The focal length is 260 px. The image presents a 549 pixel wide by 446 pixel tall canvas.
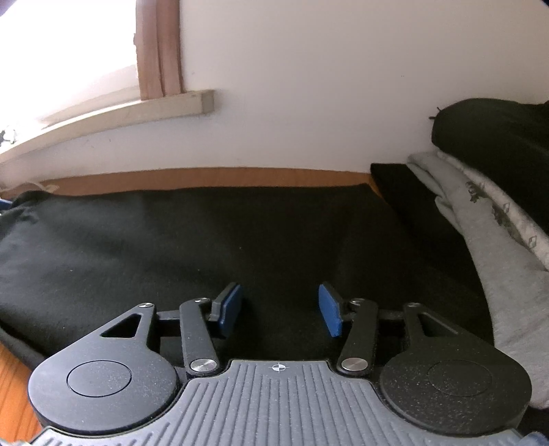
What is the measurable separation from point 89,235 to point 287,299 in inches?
8.15

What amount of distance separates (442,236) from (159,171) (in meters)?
0.39

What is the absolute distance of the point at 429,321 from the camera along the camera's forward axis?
7.8cm

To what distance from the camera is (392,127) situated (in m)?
0.32

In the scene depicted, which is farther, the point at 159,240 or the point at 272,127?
the point at 272,127

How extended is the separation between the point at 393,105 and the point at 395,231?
0.20 m

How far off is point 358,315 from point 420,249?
137mm

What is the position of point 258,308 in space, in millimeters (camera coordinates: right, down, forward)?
(-14, 48, 154)

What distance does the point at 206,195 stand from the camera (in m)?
0.27

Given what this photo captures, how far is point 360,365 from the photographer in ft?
0.19

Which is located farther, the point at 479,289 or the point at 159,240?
the point at 159,240

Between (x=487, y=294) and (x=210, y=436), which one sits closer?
(x=210, y=436)

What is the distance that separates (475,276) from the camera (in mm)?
152

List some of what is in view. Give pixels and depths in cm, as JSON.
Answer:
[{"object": "garment", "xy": [205, 240], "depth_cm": 20.5}, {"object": "wall", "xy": [309, 86], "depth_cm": 29.5}]

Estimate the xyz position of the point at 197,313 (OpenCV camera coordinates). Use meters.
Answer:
(-0.030, 0.030, 0.086)

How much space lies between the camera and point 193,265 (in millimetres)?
184

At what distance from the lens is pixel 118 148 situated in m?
0.35

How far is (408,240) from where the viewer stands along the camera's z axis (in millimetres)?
200
